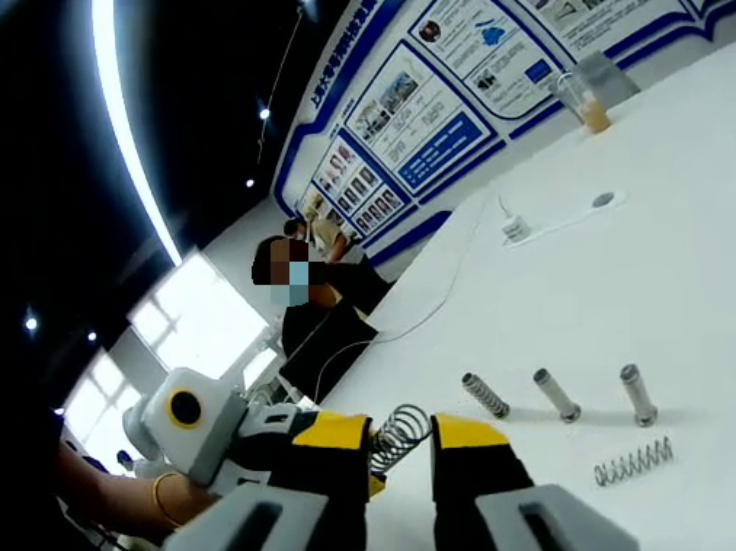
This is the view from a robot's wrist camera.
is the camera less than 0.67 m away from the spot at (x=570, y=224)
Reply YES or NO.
YES.
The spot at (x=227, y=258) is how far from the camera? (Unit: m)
4.6 m.
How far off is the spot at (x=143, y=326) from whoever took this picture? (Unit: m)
3.8 m.
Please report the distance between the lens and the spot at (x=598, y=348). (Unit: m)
0.2 m.
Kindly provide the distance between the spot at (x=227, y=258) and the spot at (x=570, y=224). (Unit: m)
5.0 m.
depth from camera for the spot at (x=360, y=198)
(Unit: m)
3.6 m.
